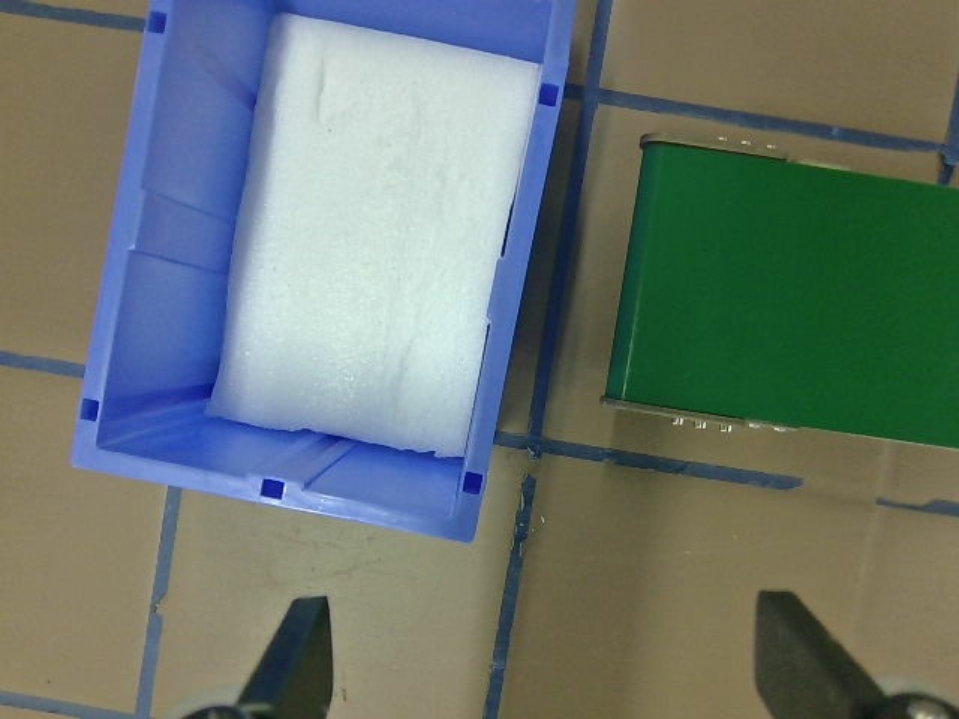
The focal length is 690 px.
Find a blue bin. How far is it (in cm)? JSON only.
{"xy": [144, 427], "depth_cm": 37.4}
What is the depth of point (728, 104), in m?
0.463
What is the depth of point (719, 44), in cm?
46.1
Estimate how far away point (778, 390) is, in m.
0.399
